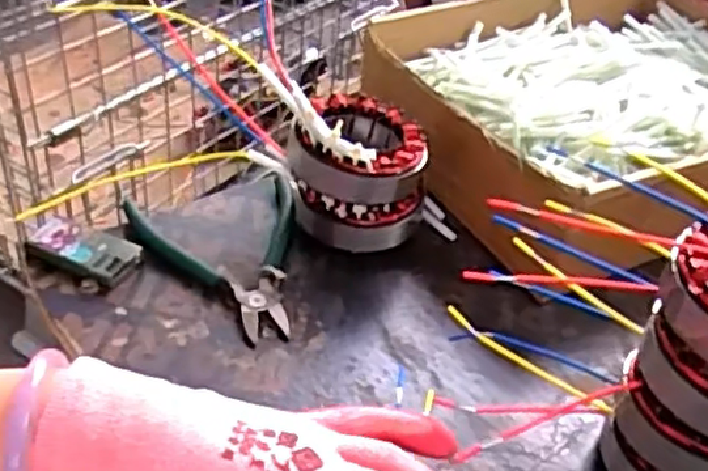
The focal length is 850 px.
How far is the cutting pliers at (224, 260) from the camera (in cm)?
55.1
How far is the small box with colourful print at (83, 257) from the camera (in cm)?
54.1
